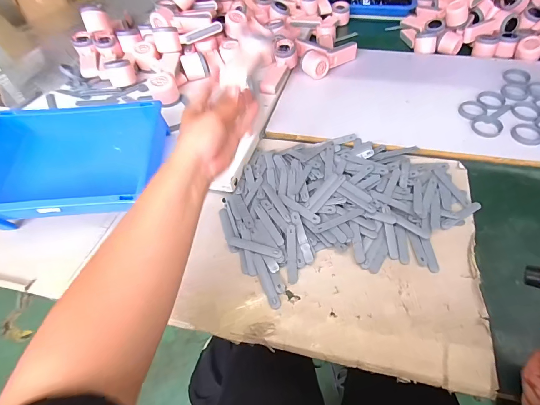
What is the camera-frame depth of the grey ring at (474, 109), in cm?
67.5
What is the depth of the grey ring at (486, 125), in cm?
64.6
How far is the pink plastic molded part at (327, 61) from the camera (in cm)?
78.5
